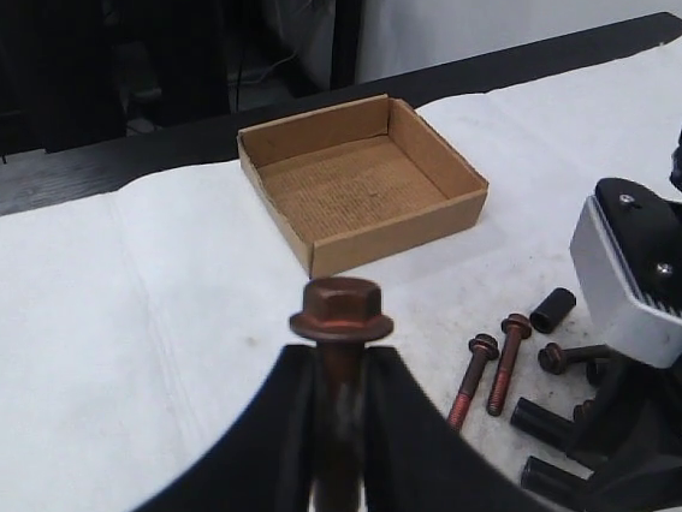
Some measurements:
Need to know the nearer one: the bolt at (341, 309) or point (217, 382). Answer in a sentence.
The bolt at (341, 309) is the nearer one.
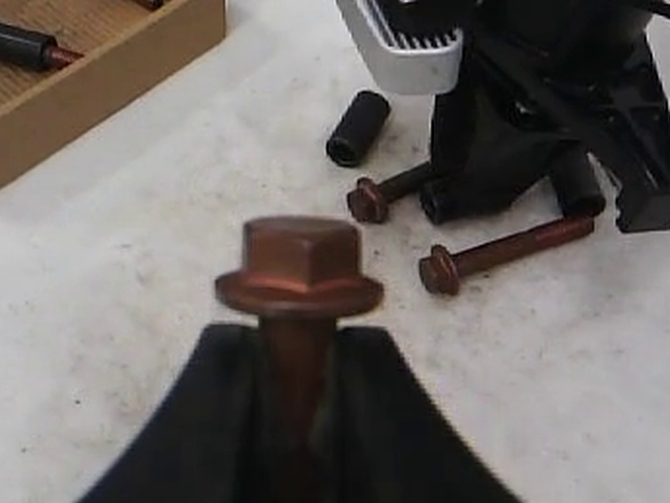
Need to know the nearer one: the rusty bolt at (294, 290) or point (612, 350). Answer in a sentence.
The rusty bolt at (294, 290) is the nearer one.
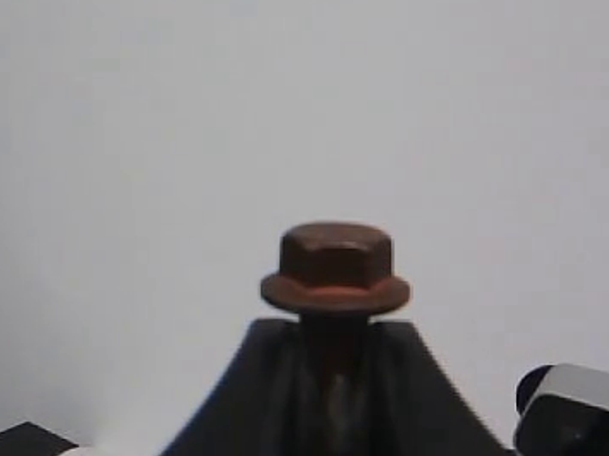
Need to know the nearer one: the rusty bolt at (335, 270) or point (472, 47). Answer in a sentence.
The rusty bolt at (335, 270) is the nearer one.
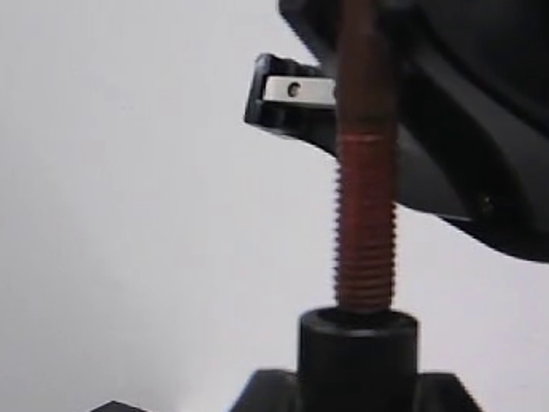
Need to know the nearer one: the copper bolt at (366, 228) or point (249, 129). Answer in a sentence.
The copper bolt at (366, 228) is the nearer one.
